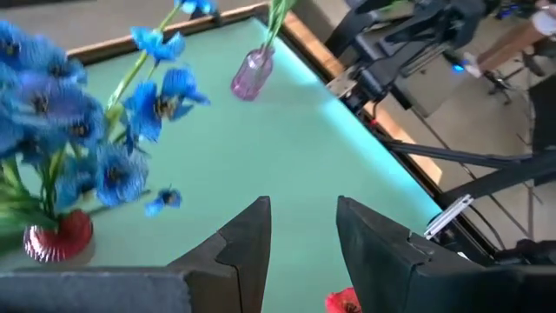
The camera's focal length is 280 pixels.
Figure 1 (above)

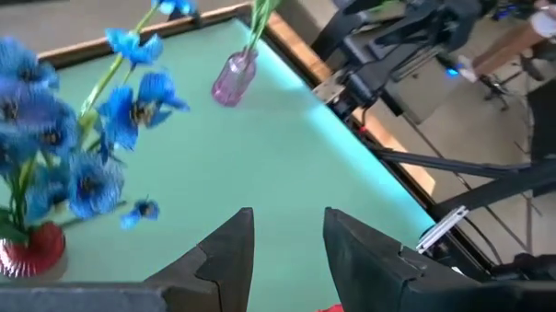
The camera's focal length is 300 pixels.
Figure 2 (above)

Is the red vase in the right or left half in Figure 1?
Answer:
left
